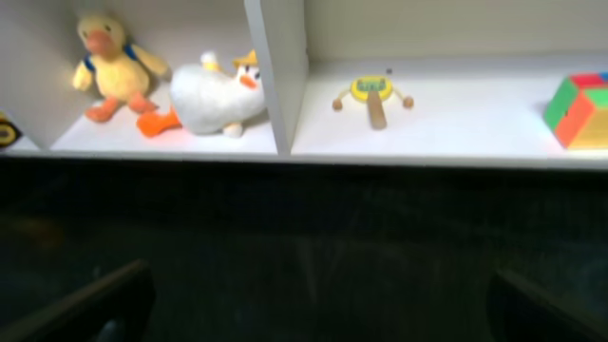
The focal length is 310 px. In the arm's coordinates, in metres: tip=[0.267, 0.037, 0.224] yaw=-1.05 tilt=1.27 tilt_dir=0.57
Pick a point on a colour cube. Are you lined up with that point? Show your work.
Colour cube: pixel (579, 108)
Spot straight below the gripper: below the picture
Offset right in the picture ≈ 0.231 m
Offset up in the picture ≈ 0.189 m
Picture right, in the arm's axes = (cos(yaw), sin(yaw)) = (cos(-1.05), sin(-1.05)) = (0.498, -0.867)
Picture up, in the arm's axes = (-sin(yaw), cos(yaw)) = (0.867, 0.498)
Move = offset right × picture right + offset up × picture up = 0.231 × (0.498, -0.867) + 0.189 × (0.867, 0.498) = (0.279, -0.106) m
Target = tip + move = (0.267, 0.037) + (0.279, -0.106) = (0.546, -0.069) m
Length of the move = √(0.279² + (-0.106)²) = 0.298 m
Lined up (within 0.02 m)? 0.298 ≥ 0.02, so no
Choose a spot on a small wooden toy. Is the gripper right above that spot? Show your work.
Small wooden toy: pixel (373, 97)
Spot straight below the gripper: below the picture
Offset right in the picture ≈ 0.062 m
Offset up in the picture ≈ 0.275 m
Picture right, in the arm's axes = (cos(yaw), sin(yaw)) = (cos(-1.05), sin(-1.05)) = (0.498, -0.867)
Picture up, in the arm's axes = (-sin(yaw), cos(yaw)) = (0.867, 0.498)
Move = offset right × picture right + offset up × picture up = 0.062 × (0.498, -0.867) + 0.275 × (0.867, 0.498) = (0.269, 0.083) m
Target = tip + move = (0.267, 0.037) + (0.269, 0.083) = (0.536, 0.120) m
Length of the move = √(0.269² + 0.083²) = 0.282 m
Lined up (within 0.02 m)? 0.282 ≥ 0.02, so no
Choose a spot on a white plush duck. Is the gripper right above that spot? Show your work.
White plush duck: pixel (210, 95)
Spot straight below the gripper: below the picture
Offset right in the picture ≈ -0.112 m
Offset up in the picture ≈ 0.235 m
Picture right, in the arm's axes = (cos(yaw), sin(yaw)) = (cos(-1.05), sin(-1.05)) = (0.498, -0.867)
Picture up, in the arm's axes = (-sin(yaw), cos(yaw)) = (0.867, 0.498)
Move = offset right × picture right + offset up × picture up = -0.112 × (0.498, -0.867) + 0.235 × (0.867, 0.498) = (0.148, 0.214) m
Target = tip + move = (0.267, 0.037) + (0.148, 0.214) = (0.415, 0.251) m
Length of the move = √(0.148² + 0.214²) = 0.260 m
Lined up (within 0.02 m)? 0.260 ≥ 0.02, so no
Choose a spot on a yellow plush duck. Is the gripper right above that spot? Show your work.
Yellow plush duck: pixel (108, 65)
Spot straight below the gripper: below the picture
Offset right in the picture ≈ -0.268 m
Offset up in the picture ≈ 0.324 m
Picture right, in the arm's axes = (cos(yaw), sin(yaw)) = (cos(-1.05), sin(-1.05)) = (0.498, -0.867)
Picture up, in the arm's axes = (-sin(yaw), cos(yaw)) = (0.867, 0.498)
Move = offset right × picture right + offset up × picture up = -0.268 × (0.498, -0.867) + 0.324 × (0.867, 0.498) = (0.147, 0.394) m
Target = tip + move = (0.267, 0.037) + (0.147, 0.394) = (0.414, 0.431) m
Length of the move = √(0.147² + 0.394²) = 0.421 m
Lined up (within 0.02 m)? 0.421 ≥ 0.02, so no
